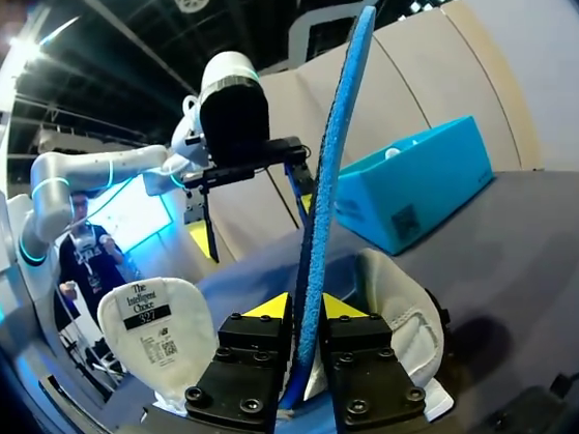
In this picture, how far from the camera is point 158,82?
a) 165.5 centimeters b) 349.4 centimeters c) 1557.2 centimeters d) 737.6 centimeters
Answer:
b) 349.4 centimeters
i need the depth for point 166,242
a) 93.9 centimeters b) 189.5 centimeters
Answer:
b) 189.5 centimeters
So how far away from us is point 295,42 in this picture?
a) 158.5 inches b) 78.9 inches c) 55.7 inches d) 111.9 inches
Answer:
a) 158.5 inches
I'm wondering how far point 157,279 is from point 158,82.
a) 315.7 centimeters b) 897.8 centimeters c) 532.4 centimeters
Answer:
c) 532.4 centimeters
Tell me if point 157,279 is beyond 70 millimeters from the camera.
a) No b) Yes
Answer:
b) Yes
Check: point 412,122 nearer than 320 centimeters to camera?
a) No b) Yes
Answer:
b) Yes
